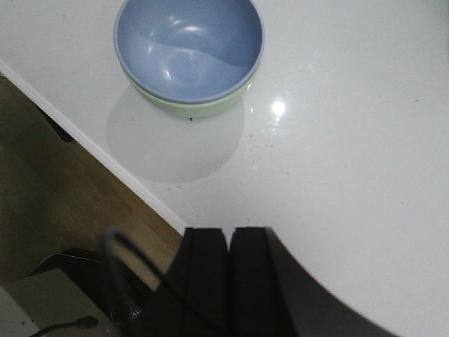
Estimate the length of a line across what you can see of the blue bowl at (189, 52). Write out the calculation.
Real span ~ 12.7 cm
Edges: (116, 52), (261, 52)
Span in pixels = 261 - 116 = 145 px
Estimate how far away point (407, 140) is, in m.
0.355
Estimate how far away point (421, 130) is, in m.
0.359
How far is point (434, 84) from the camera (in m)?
0.383
